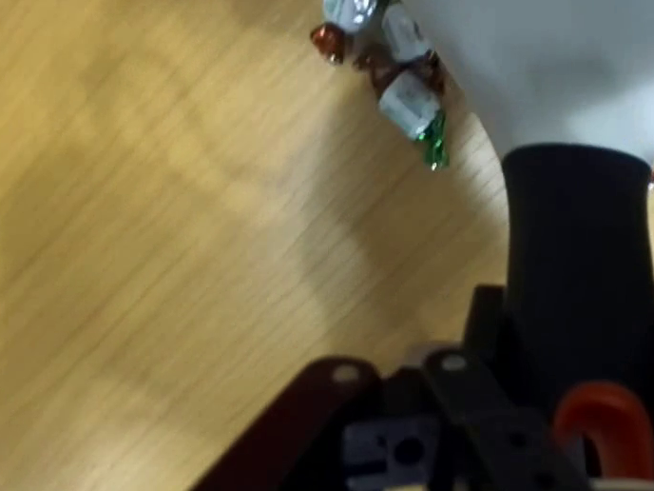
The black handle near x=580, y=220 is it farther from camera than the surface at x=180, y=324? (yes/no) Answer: No
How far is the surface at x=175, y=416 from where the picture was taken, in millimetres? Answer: 391 millimetres
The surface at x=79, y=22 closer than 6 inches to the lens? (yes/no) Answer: No
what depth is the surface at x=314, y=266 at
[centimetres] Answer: 33.5 centimetres
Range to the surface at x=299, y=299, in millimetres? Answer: 344 millimetres
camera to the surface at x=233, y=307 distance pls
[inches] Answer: 14.0 inches
